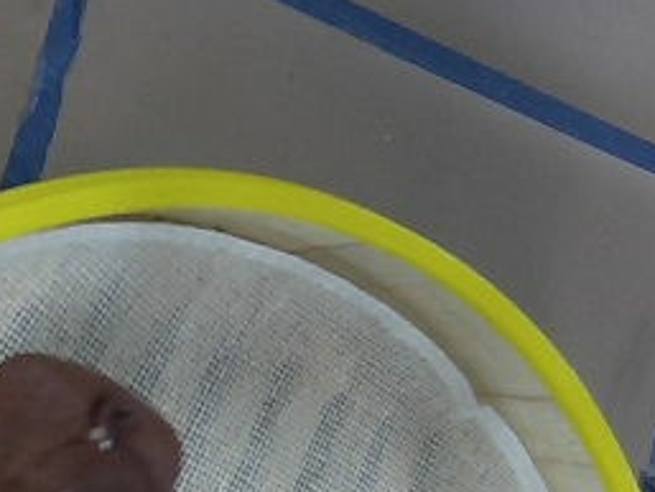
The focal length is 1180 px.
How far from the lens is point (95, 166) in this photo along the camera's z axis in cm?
32.4

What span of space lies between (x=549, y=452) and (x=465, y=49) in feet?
0.545

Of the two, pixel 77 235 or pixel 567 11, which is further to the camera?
pixel 567 11

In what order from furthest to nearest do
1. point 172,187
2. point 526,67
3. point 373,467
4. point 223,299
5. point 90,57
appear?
point 526,67 > point 90,57 > point 373,467 > point 223,299 > point 172,187

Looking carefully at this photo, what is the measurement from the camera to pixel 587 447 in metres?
0.256

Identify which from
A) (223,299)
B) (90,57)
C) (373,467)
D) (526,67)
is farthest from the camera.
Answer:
(526,67)

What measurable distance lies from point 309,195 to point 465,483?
0.085 meters

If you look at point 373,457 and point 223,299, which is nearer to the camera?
point 223,299

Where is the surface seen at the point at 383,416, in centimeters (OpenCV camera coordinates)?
(1.2, 3.7, 26.0)

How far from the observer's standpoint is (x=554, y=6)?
411 mm

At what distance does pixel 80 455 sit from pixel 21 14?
6.29 inches

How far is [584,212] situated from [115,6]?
17.5 centimetres

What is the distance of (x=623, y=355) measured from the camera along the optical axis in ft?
1.367

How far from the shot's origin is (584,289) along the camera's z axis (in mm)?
410

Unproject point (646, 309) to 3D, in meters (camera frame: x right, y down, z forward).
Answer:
(0.109, 0.023, 0.423)

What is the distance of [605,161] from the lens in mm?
418

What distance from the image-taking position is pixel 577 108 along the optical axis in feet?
1.352

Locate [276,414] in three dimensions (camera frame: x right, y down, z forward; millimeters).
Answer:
(-11, 35, 246)

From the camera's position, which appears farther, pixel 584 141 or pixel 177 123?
pixel 584 141

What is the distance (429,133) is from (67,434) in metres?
0.210

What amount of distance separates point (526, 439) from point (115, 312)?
3.86 inches

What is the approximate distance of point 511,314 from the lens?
0.248m

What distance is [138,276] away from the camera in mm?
228
